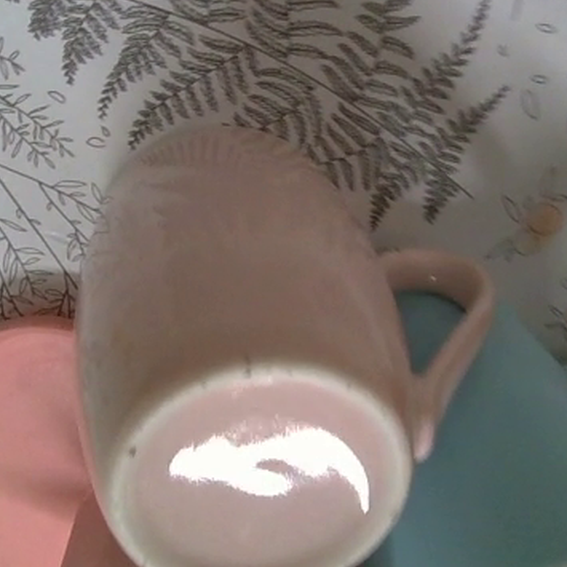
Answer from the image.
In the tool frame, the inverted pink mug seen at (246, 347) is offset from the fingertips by 1 centimetre to the left, 1 centimetre up and 1 centimetre forward.
